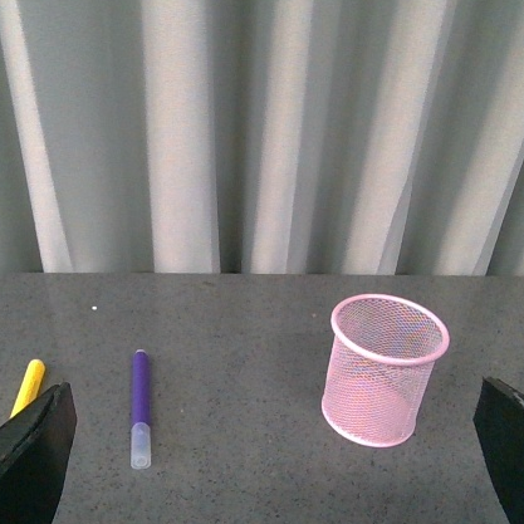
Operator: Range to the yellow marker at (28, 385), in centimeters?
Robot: 45.1 cm
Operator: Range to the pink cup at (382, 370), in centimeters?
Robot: 36.5 cm
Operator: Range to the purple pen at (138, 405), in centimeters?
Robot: 43.6 cm
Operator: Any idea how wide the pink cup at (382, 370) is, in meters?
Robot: 0.075 m
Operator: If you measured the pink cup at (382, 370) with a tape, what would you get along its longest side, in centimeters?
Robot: 12.5 cm
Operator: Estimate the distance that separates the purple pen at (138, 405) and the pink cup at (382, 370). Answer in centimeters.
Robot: 20.6 cm
